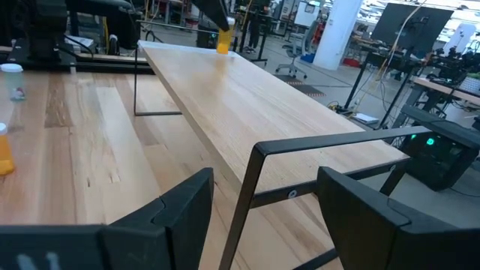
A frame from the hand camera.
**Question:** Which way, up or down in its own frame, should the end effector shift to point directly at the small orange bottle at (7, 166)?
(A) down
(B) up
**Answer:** A

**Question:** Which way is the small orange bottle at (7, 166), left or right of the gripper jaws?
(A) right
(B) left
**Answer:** B

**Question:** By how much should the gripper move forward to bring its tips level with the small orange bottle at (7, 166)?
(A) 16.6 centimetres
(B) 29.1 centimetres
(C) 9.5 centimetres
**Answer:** A

